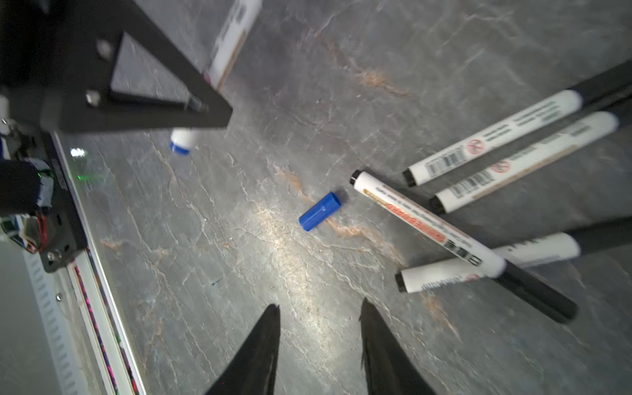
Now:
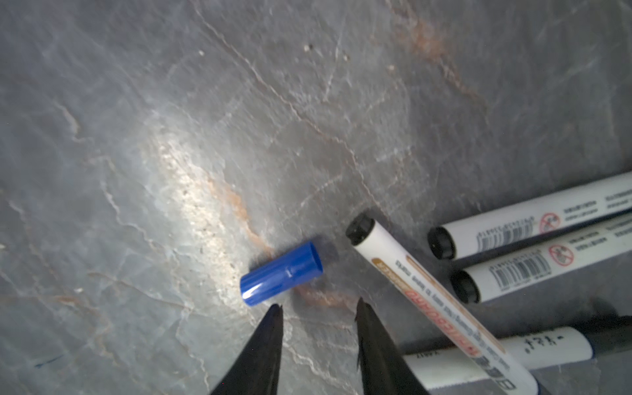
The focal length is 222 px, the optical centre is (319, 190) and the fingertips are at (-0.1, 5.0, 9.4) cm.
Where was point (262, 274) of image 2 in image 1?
[309, 212]
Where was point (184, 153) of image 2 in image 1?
[272, 161]
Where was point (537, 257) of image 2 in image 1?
[482, 172]
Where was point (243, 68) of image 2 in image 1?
[292, 118]
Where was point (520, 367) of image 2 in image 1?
[484, 247]
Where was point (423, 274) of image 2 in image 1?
[395, 193]
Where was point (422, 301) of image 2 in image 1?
[397, 209]
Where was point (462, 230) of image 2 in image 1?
[418, 165]
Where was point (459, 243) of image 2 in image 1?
[415, 173]
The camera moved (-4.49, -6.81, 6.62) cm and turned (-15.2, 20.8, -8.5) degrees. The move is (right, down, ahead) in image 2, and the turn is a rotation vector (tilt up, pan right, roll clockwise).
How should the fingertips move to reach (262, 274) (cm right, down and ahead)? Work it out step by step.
Match in image 1: (309, 212)
Lens distortion: small
Without the rotation = (309, 212) rotated by (15.2, -20.8, 8.5) degrees = (223, 143)
Parallax in y = 143 - 274 = -131 px
Pixels from centre = 143 - 190 = -47 px
Depth = (focal length * move down - pixels from centre * move ahead) / parallax = (222 * (-6.81) - (-47) * 6.62) / (-131) = (-1511.82 - (-311.14)) / (-131) = -1200.68 / (-131) = 9.2 cm
Right of the camera ~ -2.4 cm
Down from the camera ~ 3.3 cm
Offset = (right, down, depth) - fingertips = (-2.4, 3.3, 9.2) - (-0.1, 5.0, 9.4) = (-2.3, -1.7, -0.2) cm
Between the fingers? maybe
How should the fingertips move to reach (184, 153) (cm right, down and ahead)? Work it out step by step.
Match in image 1: (272, 161)
Lens distortion: small
Without the rotation = (272, 161) rotated by (15.2, -20.8, 8.5) degrees = (179, 70)
Parallax in y = 70 - 153 = -83 px
Pixels from centre = 70 - 190 = -120 px
Depth = (focal length * move down - pixels from centre * move ahead) / parallax = (222 * (-6.81) - (-120) * 6.62) / (-83) = (-1511.82 - (-794.4)) / (-83) = -717.42 / (-83) = 8.6 cm
Right of the camera = (x - centre x) * depth / focal length = (184 - 319) * 8.6 / 222 = -5.2 cm
Down from the camera = (y - centre y) * depth / focal length = (153 - 190) * 8.6 / 222 = -1.4 cm
Offset = (right, down, depth) - fingertips = (-5.2, -1.4, 8.6) - (-0.1, 5.0, 9.4) = (-5.1, -6.4, -0.8) cm
Between the fingers? no
